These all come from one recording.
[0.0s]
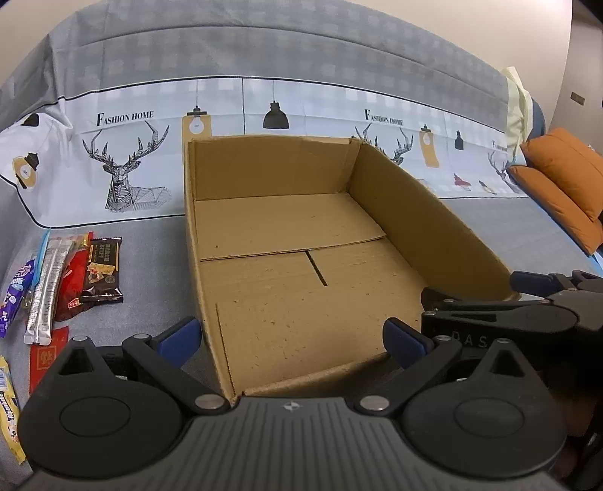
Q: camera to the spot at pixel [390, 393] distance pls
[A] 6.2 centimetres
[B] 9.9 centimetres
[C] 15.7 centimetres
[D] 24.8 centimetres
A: [A] 6.2 centimetres
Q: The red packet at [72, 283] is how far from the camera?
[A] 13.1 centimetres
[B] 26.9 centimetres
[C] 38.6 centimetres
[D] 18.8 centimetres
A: [B] 26.9 centimetres
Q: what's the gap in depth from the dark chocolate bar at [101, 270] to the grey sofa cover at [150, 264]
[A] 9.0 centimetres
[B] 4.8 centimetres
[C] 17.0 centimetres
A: [B] 4.8 centimetres
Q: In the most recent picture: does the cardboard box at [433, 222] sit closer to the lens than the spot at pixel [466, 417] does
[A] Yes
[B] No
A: [B] No
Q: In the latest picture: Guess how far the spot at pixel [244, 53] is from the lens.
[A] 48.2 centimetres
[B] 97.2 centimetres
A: [A] 48.2 centimetres
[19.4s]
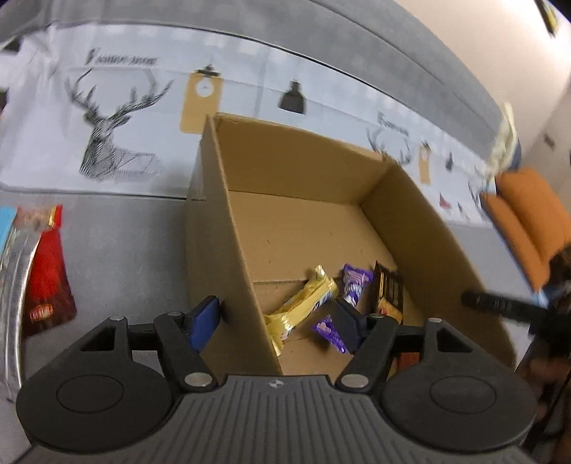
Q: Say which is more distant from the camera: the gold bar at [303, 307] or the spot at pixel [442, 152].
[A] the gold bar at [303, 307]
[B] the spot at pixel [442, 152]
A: [B] the spot at pixel [442, 152]
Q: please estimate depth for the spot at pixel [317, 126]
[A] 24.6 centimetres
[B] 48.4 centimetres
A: [B] 48.4 centimetres
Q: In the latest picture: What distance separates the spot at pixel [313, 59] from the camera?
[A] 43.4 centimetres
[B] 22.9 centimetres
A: [A] 43.4 centimetres
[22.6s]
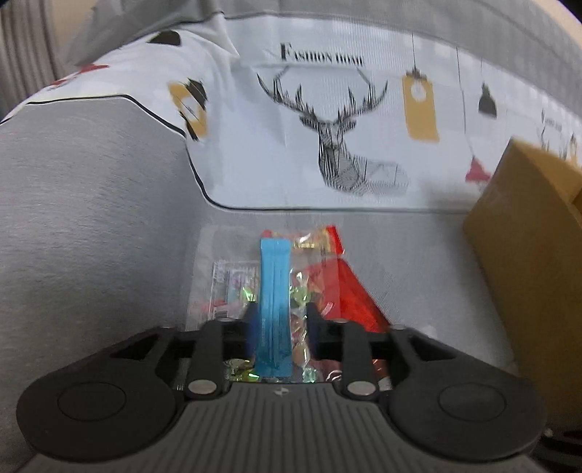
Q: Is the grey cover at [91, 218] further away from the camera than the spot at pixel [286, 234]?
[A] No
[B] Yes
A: [A] No
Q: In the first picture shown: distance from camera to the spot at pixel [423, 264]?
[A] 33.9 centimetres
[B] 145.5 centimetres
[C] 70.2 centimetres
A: [A] 33.9 centimetres
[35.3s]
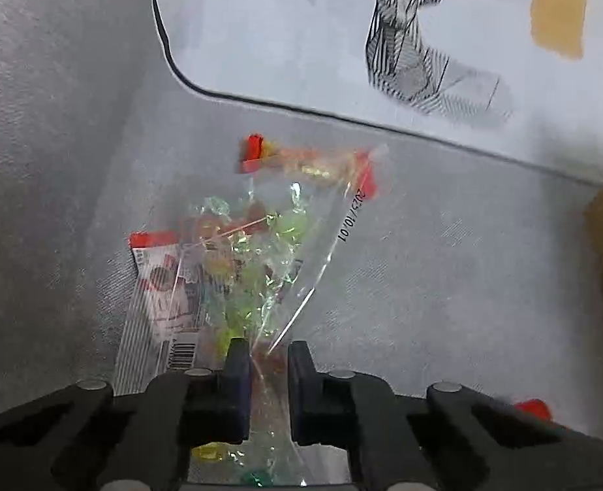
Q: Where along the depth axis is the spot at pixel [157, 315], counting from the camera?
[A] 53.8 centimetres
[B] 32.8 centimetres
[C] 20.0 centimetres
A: [C] 20.0 centimetres
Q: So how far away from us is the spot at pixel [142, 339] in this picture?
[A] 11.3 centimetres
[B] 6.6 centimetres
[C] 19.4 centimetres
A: [C] 19.4 centimetres
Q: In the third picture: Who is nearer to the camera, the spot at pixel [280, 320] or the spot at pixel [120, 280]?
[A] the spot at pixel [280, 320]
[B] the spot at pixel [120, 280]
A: [B] the spot at pixel [120, 280]
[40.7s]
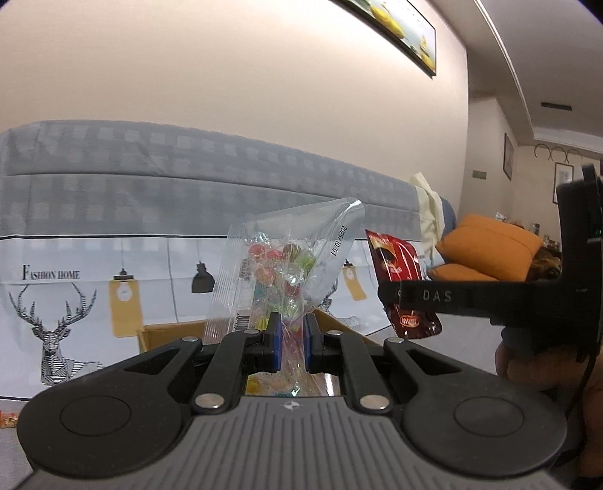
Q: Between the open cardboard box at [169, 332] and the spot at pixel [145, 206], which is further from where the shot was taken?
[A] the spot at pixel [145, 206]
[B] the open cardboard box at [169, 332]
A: [A] the spot at pixel [145, 206]
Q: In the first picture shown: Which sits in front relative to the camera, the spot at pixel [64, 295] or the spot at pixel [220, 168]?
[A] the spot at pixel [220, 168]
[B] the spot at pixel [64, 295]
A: [B] the spot at pixel [64, 295]
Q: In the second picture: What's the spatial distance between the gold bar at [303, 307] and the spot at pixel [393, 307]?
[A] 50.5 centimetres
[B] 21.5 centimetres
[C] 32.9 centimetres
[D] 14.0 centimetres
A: [D] 14.0 centimetres
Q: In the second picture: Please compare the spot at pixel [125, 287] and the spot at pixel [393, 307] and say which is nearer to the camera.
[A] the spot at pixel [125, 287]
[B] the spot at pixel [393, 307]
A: [A] the spot at pixel [125, 287]
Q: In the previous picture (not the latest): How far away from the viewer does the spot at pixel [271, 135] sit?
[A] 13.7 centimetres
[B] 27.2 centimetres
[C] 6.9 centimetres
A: [B] 27.2 centimetres
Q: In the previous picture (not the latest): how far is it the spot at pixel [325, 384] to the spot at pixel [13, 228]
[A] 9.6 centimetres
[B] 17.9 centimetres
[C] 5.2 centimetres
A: [A] 9.6 centimetres
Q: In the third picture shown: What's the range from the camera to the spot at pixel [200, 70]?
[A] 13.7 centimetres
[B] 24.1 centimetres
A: [B] 24.1 centimetres
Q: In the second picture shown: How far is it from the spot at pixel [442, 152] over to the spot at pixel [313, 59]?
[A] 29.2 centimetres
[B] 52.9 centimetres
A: [B] 52.9 centimetres
